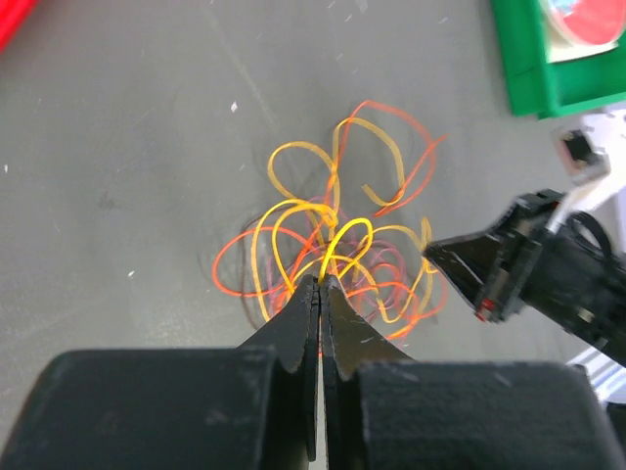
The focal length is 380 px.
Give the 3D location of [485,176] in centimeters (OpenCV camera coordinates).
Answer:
(20.6, -7.2, 46.6)

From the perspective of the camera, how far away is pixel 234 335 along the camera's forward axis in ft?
1.073

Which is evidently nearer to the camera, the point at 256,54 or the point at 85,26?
the point at 85,26

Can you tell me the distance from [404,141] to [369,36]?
0.367 ft

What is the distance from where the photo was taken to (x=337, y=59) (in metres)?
0.372

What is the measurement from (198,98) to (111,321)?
188 millimetres

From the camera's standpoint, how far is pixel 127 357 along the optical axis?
3.4 centimetres

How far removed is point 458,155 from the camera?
0.445m

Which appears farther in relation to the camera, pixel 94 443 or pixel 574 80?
pixel 574 80

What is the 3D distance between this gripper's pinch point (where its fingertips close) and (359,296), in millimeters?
242

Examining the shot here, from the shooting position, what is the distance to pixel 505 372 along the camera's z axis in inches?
1.29

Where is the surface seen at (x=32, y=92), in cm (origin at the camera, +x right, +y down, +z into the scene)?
(-19.8, -9.9, 26.2)

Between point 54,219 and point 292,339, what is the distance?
0.260m

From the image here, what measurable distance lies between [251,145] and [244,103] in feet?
0.120

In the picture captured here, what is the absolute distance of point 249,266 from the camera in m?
0.333

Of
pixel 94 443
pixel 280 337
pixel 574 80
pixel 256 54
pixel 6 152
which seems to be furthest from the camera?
pixel 574 80

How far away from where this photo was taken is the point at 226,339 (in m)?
0.324

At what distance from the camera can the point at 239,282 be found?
0.329m

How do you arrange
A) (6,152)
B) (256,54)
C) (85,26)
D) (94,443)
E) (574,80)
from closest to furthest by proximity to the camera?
(94,443)
(6,152)
(85,26)
(256,54)
(574,80)

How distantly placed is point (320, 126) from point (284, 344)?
0.309 meters

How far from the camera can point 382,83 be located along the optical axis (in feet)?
1.298

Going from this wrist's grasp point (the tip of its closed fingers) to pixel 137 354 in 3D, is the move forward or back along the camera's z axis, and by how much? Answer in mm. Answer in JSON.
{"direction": "back", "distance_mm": 115}

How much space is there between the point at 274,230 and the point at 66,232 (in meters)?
0.159

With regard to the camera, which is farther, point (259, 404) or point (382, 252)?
point (382, 252)

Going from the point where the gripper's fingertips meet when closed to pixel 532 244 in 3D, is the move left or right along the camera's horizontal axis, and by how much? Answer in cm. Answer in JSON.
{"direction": "right", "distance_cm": 14.3}

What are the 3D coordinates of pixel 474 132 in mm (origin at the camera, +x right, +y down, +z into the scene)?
(189, -124, 458)

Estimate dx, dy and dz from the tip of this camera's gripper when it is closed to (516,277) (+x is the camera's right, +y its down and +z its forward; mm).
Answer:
(139, 10, 118)
